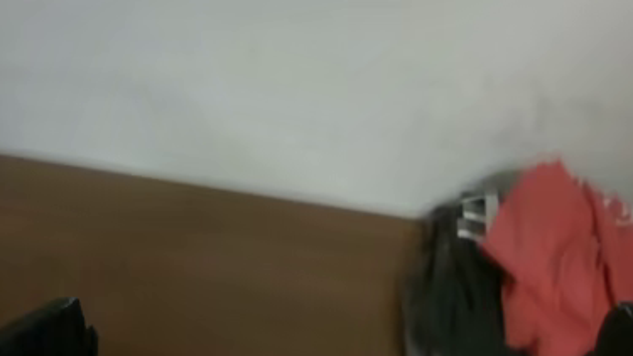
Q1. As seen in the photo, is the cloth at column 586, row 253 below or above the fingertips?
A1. above

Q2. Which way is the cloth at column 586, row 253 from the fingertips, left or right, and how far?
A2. right: 21.3 cm

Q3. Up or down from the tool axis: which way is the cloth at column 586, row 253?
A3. down

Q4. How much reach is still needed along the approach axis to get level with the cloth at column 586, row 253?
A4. 32.2 cm

